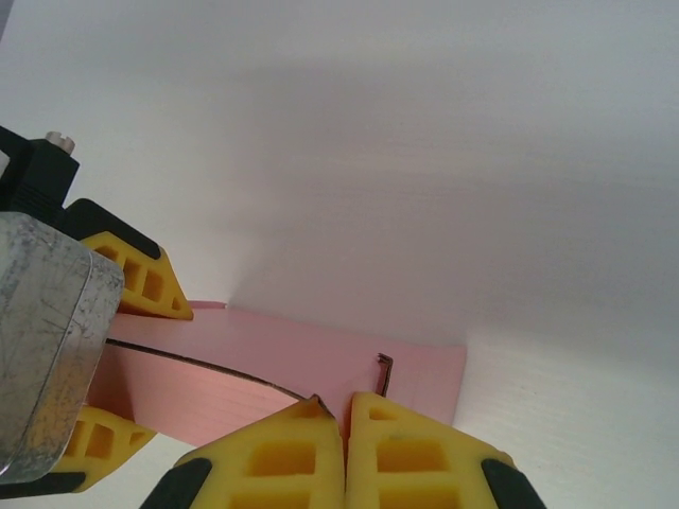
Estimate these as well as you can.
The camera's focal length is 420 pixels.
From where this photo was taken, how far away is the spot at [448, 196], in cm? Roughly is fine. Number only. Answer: 21
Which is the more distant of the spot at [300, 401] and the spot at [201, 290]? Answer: spot at [201, 290]
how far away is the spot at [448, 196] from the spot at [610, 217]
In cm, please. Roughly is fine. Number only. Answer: 7
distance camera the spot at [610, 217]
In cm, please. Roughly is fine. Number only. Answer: 17
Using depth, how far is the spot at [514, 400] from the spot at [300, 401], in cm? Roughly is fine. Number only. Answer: 13
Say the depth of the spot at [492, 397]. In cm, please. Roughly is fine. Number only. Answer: 18
